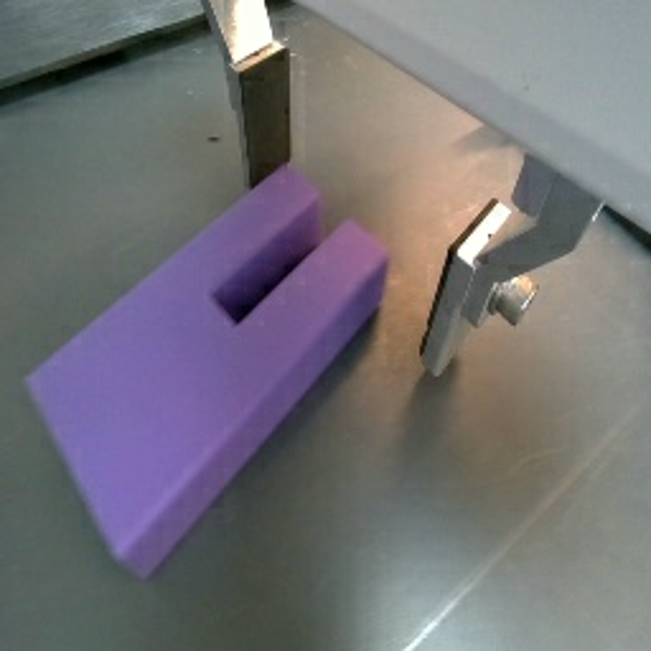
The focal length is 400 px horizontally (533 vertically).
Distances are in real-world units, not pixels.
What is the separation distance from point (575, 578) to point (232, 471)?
0.097 m

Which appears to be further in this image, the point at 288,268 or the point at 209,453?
the point at 288,268

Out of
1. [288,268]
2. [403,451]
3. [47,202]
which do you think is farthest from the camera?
[47,202]

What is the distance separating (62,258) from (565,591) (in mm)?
190

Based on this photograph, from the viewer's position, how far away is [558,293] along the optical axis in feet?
0.499

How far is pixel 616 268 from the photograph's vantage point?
15.9cm

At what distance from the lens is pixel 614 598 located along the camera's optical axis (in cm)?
10.5

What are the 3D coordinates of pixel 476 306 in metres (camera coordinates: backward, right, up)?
(-0.106, 0.042, 0.004)

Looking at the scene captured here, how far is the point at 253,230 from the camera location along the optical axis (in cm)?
13.6

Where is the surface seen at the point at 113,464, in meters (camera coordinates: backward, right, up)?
(-0.099, -0.051, -0.026)

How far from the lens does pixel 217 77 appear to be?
0.218m

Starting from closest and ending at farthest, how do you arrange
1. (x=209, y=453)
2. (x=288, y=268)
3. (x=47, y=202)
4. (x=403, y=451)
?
(x=209, y=453) < (x=403, y=451) < (x=288, y=268) < (x=47, y=202)

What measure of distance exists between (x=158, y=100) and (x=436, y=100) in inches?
5.75

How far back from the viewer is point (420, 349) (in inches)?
5.15

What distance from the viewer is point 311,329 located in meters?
0.119

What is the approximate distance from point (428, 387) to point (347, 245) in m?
0.045

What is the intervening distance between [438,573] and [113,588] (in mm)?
87

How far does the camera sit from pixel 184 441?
10.2 cm

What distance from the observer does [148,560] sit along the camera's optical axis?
0.101m

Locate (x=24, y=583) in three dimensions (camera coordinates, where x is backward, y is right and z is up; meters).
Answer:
(-0.105, -0.078, -0.051)

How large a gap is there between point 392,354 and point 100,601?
102mm

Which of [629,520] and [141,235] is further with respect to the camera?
[141,235]

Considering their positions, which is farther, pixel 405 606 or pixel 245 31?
pixel 245 31
